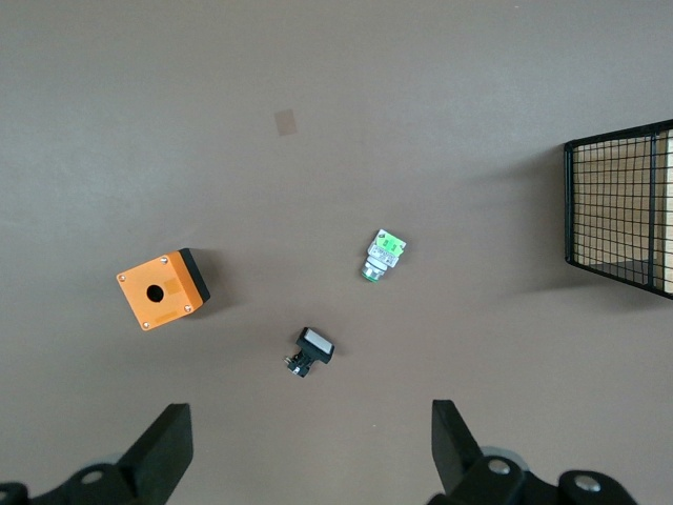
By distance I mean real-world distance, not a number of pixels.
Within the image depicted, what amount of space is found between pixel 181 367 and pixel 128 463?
1.639ft

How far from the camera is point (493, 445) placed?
586 millimetres

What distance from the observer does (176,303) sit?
1.611 ft

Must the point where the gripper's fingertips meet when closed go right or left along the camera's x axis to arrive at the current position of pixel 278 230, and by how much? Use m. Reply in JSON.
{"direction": "left", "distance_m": 0.071}

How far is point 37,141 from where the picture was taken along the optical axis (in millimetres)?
523

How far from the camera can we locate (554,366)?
1.844 ft

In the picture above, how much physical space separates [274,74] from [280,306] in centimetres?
29.9

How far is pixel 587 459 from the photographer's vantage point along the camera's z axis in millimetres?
586

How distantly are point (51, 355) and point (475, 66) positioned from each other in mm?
693

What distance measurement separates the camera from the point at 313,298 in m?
0.55

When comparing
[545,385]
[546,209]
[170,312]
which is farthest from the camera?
[545,385]

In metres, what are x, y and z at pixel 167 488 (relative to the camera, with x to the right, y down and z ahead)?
(-0.055, 0.074, 0.129)

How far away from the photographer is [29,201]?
0.54 m

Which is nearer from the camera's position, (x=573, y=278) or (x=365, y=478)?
(x=573, y=278)

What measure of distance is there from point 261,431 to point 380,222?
347mm

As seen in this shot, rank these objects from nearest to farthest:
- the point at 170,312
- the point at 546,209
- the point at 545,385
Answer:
the point at 170,312 < the point at 546,209 < the point at 545,385

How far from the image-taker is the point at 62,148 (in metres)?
0.52

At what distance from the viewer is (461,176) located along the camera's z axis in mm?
520

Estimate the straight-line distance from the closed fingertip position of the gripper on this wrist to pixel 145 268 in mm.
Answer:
393

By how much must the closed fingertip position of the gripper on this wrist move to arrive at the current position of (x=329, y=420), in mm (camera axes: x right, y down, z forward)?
(-4, 172, 420)

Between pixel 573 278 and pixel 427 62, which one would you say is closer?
pixel 427 62

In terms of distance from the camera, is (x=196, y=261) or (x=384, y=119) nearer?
(x=384, y=119)

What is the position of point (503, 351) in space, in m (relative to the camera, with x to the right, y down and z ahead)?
(0.225, 0.131, 0.560)

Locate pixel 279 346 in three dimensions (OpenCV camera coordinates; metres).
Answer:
(-0.084, 0.124, 0.566)

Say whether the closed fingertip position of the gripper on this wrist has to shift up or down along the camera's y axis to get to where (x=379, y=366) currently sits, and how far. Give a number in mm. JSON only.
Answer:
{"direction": "down", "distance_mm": 90}

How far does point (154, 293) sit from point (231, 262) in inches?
4.06

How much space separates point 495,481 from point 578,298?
0.53 m
